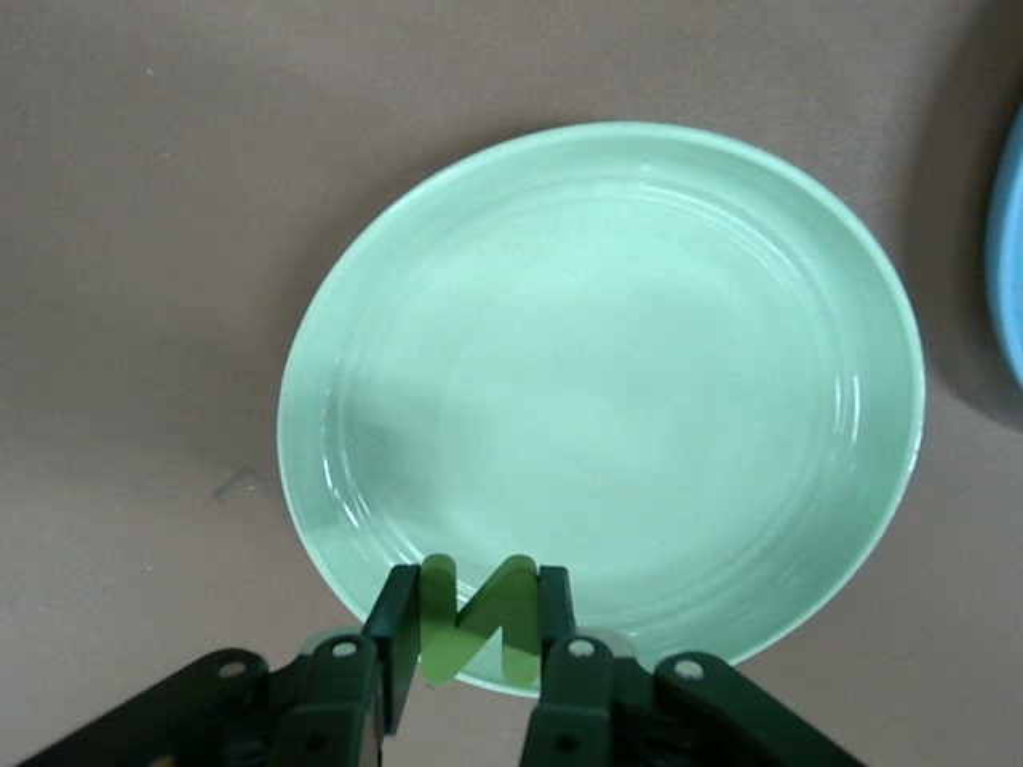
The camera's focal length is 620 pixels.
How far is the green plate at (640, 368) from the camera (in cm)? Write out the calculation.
Actual size ≈ 18.9 cm
Edges: (296, 335), (919, 439)
Size in the image = √((919 - 296)² + (439 - 335)²) = 632 px
Distance from the camera = focal length × actual size / size in the image = 620 × 18.9 / 632 = 18.5 cm
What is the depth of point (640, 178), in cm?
17.4
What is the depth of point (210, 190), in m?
0.182
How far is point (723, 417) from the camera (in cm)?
21.4
